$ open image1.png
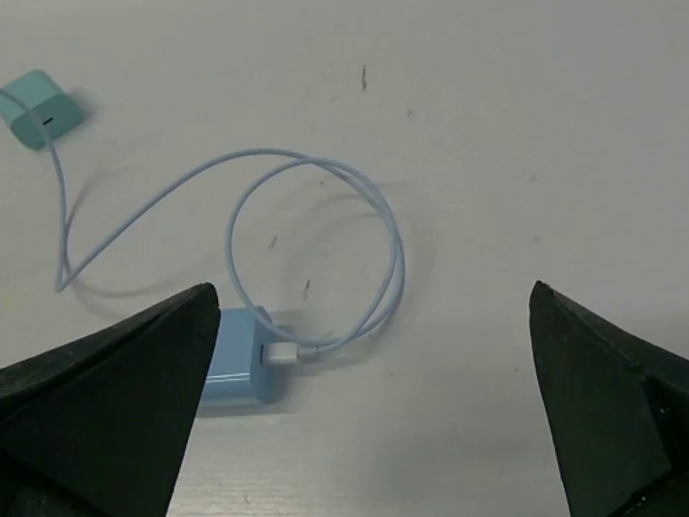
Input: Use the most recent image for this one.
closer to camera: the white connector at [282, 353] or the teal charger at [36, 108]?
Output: The white connector
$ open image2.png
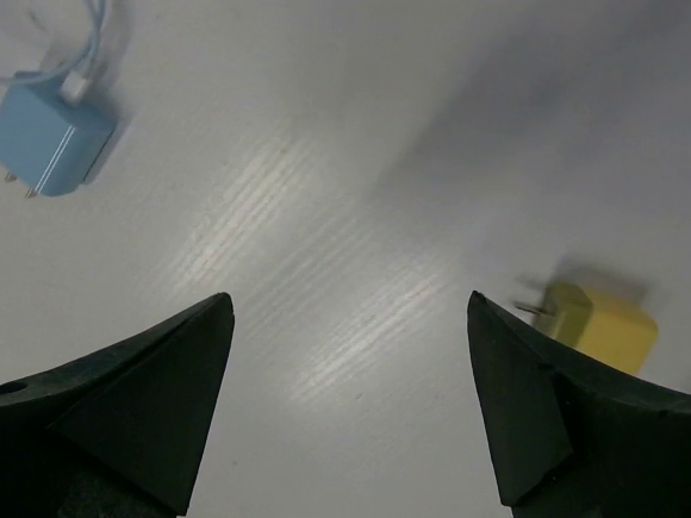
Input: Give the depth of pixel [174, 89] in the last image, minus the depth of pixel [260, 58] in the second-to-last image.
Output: -16.3 centimeters
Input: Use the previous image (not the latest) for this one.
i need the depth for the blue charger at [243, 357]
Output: 23.5 centimeters
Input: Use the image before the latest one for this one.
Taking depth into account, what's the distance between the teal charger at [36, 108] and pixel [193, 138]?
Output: 10.6 centimeters
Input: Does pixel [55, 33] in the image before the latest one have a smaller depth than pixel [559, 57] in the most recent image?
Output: No
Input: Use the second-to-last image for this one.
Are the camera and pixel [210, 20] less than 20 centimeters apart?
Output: No
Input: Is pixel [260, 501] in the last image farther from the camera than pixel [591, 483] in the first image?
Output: Yes
